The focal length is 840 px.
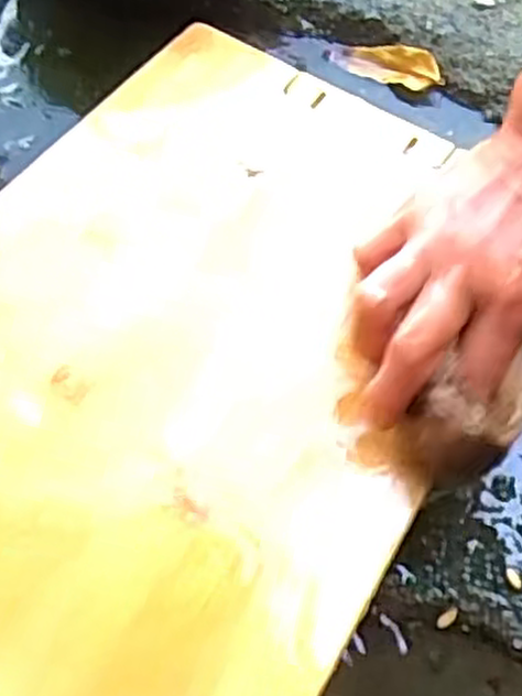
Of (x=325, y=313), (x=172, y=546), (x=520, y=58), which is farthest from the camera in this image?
(x=520, y=58)

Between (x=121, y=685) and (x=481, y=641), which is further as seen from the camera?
(x=481, y=641)

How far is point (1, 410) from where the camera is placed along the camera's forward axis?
1.266ft

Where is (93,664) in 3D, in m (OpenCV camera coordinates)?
(-0.060, 0.114, 0.337)

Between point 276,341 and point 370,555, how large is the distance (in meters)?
0.104

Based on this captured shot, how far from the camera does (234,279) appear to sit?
415mm

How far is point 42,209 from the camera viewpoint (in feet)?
1.436

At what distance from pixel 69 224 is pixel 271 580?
201 mm

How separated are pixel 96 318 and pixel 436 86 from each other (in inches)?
9.64

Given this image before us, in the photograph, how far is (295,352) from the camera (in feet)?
1.299

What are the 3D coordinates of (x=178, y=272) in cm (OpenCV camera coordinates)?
(-4.0, -3.8, 41.7)

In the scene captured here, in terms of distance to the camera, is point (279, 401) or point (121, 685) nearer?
point (121, 685)

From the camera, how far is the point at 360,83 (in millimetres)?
498

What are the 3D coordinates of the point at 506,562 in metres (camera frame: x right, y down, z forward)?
(0.114, 0.098, 0.396)

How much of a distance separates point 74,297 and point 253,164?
0.388 ft

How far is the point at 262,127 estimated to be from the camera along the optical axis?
0.462 m

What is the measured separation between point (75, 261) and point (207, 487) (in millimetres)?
133

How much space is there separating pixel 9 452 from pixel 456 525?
0.669 ft

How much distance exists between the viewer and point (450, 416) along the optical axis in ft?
1.060

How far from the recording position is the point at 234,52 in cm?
49.1

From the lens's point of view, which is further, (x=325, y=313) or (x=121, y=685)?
(x=325, y=313)

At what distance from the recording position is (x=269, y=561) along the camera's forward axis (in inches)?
14.16

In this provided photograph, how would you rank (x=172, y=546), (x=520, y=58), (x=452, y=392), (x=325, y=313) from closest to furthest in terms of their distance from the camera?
(x=452, y=392), (x=172, y=546), (x=325, y=313), (x=520, y=58)
